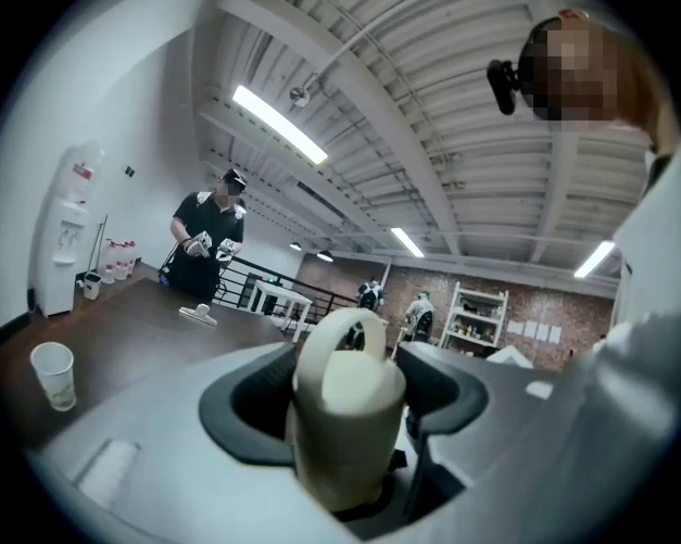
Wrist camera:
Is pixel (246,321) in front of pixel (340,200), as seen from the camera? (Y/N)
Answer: Y
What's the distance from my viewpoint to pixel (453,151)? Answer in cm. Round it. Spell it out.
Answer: One hundred thirty-six centimetres
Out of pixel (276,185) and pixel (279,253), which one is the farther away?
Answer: Pixel (279,253)
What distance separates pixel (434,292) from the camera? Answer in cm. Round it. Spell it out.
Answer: Three hundred fifty-nine centimetres
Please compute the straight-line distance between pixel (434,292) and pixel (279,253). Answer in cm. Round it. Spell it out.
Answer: Four hundred ninety-six centimetres
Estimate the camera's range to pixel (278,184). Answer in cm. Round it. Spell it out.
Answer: Three hundred fifty-seven centimetres
